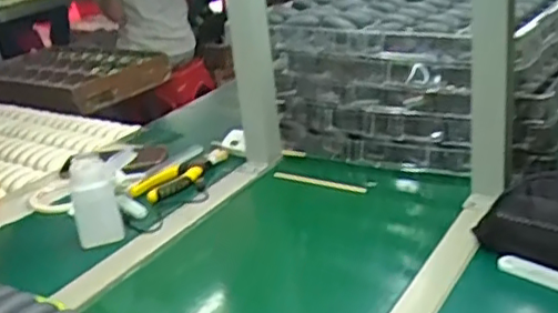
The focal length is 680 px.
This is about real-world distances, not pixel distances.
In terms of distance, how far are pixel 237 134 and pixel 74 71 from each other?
135.8 cm

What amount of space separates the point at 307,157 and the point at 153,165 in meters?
0.241

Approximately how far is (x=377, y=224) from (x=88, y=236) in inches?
16.69

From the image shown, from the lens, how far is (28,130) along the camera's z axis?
1336mm

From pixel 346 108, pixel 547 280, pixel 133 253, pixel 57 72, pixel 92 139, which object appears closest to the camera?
pixel 547 280

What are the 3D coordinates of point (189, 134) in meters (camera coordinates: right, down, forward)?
(-0.157, -0.038, 1.182)

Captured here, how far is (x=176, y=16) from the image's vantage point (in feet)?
8.636

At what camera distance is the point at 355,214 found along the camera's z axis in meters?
1.005

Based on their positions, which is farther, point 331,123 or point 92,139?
point 92,139

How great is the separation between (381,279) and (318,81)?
0.340 metres

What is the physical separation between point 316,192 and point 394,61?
215mm

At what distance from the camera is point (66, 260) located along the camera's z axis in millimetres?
1028

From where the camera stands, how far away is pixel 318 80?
1.003m

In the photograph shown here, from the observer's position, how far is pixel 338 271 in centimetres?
112.5

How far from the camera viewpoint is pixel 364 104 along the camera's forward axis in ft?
3.179

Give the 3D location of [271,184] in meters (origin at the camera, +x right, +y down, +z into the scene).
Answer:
(-0.012, 0.043, 1.023)

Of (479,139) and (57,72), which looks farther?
(57,72)

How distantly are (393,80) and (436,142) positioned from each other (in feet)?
0.345

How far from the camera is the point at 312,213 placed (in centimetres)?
102.8

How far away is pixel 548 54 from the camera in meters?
0.893

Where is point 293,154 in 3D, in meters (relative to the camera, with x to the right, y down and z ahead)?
(0.023, -0.003, 1.060)

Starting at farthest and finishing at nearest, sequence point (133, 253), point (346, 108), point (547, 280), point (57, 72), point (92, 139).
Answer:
point (57, 72) → point (92, 139) → point (346, 108) → point (133, 253) → point (547, 280)

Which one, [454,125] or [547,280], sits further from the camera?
[454,125]
